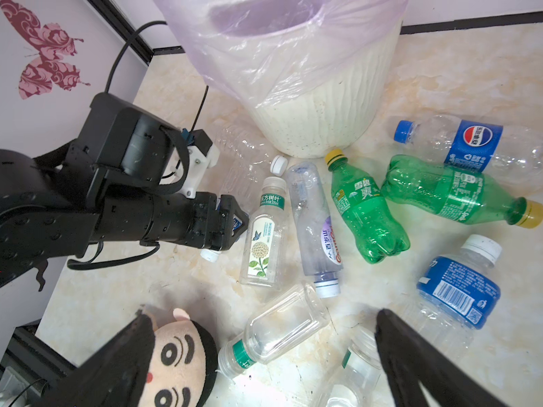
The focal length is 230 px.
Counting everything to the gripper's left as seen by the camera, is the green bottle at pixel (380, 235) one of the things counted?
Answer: No
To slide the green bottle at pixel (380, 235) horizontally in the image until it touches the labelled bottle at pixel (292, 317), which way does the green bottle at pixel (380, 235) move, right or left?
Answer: Left
